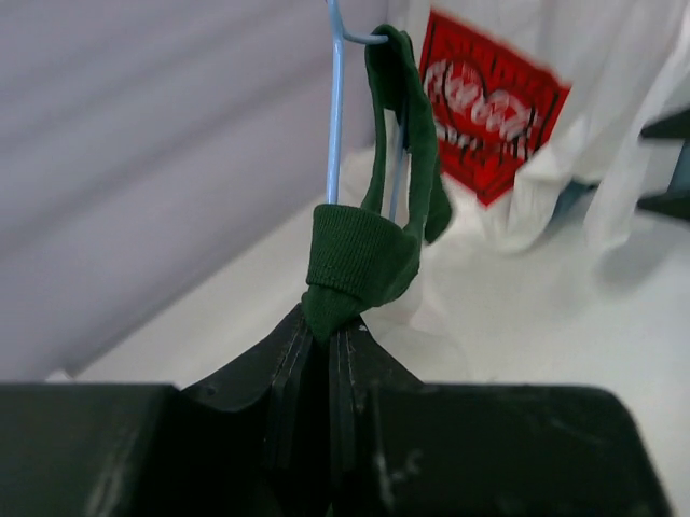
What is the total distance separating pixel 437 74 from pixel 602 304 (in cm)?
44.5

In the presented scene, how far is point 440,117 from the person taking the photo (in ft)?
2.460

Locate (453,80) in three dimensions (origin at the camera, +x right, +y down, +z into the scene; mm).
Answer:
(183, -301, 683)

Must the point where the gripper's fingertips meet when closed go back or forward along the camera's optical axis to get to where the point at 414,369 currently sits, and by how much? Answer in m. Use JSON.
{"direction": "forward", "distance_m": 0.450}

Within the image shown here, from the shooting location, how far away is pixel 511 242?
2.210 ft

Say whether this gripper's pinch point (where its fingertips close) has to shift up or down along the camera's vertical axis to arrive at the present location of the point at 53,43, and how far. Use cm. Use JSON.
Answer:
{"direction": "up", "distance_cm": 25.0}

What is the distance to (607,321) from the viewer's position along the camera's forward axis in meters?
0.597

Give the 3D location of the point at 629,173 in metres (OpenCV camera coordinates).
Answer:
(0.321, -0.101, 0.465)

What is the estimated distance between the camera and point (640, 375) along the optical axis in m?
0.549

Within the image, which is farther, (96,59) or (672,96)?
(96,59)

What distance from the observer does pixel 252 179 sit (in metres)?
0.731

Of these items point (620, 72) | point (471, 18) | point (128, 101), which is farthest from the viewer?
point (471, 18)

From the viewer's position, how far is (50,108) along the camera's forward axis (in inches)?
18.54

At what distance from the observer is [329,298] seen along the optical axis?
0.115 meters

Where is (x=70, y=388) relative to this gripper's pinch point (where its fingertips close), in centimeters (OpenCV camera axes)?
(-1.7, -0.7, -11.5)

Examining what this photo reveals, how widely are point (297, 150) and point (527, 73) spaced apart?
0.389m

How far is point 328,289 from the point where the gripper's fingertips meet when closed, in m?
0.035

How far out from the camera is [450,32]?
2.090 feet

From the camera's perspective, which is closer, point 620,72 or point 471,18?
point 620,72

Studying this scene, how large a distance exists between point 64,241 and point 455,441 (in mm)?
664

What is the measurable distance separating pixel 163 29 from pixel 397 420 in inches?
23.43

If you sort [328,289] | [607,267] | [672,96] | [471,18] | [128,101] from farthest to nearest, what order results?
[607,267], [471,18], [128,101], [672,96], [328,289]

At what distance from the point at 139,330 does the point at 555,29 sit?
75.4 cm

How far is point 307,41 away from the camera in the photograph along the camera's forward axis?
0.645 m

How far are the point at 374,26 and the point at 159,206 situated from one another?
1.534ft

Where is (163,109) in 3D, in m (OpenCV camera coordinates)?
(-0.236, -0.207, 0.557)
